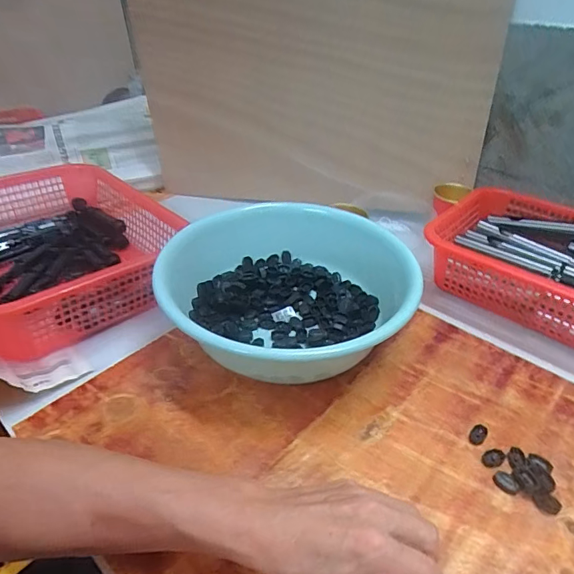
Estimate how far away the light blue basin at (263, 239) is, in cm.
55.0
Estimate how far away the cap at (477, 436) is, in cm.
44.7
